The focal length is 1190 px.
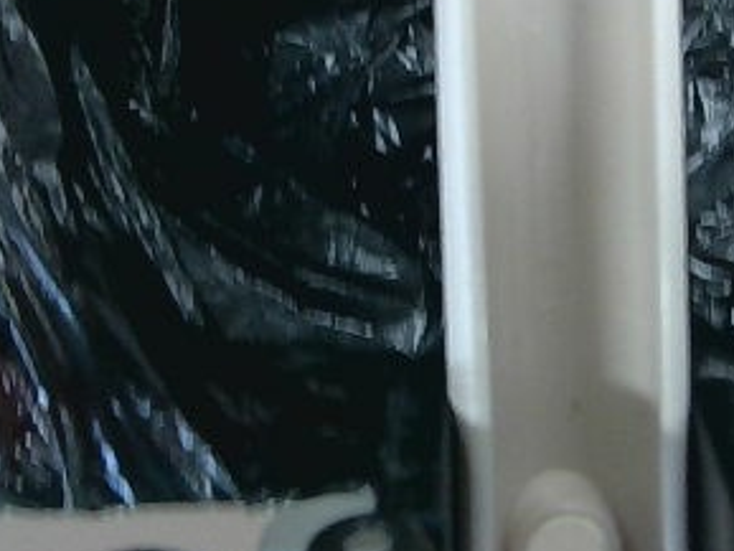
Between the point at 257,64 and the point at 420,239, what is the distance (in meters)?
0.068

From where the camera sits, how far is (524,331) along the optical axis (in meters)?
0.150

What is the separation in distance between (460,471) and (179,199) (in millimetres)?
196

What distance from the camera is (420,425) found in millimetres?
143

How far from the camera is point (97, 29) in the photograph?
312 millimetres

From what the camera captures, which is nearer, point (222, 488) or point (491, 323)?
point (491, 323)

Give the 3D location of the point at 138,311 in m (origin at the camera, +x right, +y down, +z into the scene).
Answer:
(-0.059, 0.009, 0.317)

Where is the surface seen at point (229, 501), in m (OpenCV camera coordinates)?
(-0.034, 0.057, 0.313)

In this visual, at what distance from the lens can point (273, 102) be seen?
0.334m

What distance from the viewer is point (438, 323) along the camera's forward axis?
0.349m

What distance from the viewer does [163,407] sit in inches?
12.39

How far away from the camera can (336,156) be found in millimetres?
340

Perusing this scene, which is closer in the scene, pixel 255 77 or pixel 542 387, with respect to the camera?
pixel 542 387

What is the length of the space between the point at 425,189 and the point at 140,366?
0.306 feet

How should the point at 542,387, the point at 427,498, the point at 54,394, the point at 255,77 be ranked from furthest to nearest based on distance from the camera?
the point at 255,77 → the point at 54,394 → the point at 542,387 → the point at 427,498

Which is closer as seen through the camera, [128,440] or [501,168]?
[501,168]

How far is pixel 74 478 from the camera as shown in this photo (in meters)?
0.314

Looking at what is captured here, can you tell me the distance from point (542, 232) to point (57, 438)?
196 mm

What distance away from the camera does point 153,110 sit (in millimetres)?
322

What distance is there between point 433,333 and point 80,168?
110 mm

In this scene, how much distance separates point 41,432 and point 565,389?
0.194m

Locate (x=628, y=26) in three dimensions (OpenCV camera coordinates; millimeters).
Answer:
(32, -31, 142)

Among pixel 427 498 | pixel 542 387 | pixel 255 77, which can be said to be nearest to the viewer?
pixel 427 498
